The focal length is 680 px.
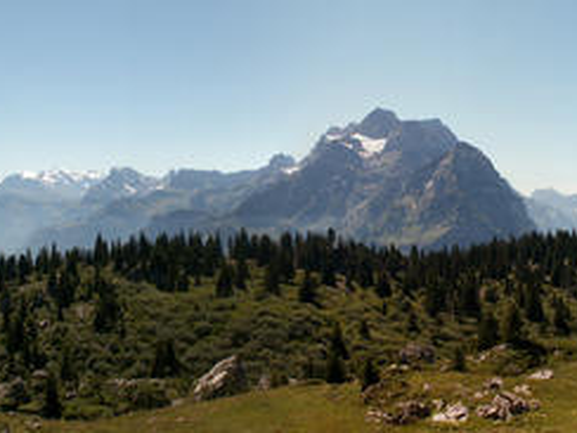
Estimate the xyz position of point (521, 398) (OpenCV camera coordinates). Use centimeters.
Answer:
(1916, 1508, 5730)

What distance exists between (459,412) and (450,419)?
1.07 metres

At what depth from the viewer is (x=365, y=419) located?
63013 millimetres

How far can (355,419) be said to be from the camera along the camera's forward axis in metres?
64.1

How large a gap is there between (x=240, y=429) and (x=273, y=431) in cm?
701

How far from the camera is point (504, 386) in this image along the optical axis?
202 feet

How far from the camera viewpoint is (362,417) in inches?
2521

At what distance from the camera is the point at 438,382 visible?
66765 mm

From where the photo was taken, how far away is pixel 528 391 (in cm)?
5986

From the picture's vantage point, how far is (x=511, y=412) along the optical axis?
2191 inches

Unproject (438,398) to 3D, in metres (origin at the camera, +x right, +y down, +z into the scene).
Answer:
(13.29, 16.29, 61.47)

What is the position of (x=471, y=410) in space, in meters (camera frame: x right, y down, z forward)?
(15.13, 16.14, 57.38)

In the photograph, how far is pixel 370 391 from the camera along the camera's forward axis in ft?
228

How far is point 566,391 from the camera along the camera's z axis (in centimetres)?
5995

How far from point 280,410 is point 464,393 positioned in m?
24.4
